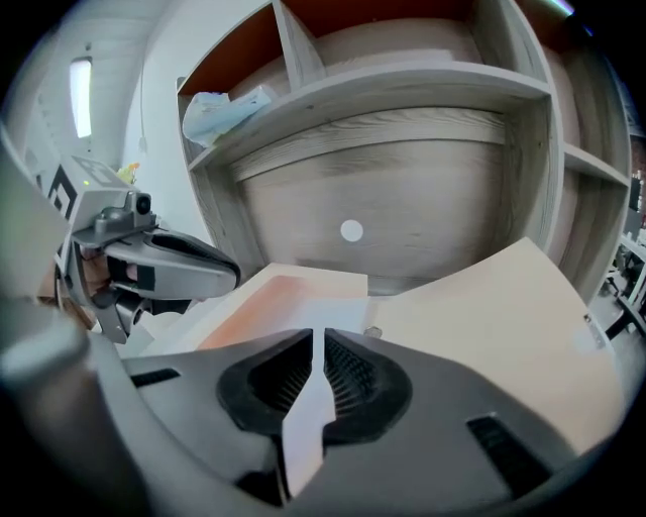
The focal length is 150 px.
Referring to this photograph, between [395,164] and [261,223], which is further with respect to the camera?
[261,223]

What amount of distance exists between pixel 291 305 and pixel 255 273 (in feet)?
0.783

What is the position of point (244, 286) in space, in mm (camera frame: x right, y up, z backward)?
(-161, -63, -295)

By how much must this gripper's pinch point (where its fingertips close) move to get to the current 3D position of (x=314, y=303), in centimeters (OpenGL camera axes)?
(-0.9, -4.4, -19.7)

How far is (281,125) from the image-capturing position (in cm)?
20.0

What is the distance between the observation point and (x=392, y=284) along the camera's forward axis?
33.1 cm

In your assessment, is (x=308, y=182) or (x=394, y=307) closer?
(x=394, y=307)

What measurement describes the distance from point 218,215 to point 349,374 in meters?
0.438

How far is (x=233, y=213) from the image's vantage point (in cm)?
39.2

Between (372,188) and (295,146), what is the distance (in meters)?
0.176

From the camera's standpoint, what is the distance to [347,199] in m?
0.298

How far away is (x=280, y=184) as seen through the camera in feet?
1.106

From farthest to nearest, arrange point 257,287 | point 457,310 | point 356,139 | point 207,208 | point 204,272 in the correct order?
point 207,208 > point 257,287 > point 356,139 > point 457,310 > point 204,272

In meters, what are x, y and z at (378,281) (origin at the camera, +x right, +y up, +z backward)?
(0.133, -0.060, -0.349)

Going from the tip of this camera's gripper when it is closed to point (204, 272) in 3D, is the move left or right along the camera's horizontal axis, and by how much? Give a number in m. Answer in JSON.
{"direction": "left", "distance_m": 0.079}

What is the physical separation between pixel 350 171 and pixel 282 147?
6.03 inches

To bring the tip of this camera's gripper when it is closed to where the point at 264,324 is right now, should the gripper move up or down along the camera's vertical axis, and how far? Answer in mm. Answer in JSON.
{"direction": "down", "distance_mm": 78}

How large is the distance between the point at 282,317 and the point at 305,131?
1.184 ft

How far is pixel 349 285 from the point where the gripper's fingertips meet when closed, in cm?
18.4

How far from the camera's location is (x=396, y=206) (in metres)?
0.266

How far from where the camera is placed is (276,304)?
0.303m

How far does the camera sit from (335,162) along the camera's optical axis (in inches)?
10.54

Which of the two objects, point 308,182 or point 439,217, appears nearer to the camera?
point 439,217

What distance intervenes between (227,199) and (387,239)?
0.420 metres

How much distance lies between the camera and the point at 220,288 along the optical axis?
0.106m

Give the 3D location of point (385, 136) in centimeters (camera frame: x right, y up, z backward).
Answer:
(10.5, 19.8, -20.5)

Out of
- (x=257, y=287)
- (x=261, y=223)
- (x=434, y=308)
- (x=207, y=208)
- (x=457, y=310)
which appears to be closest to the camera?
(x=457, y=310)
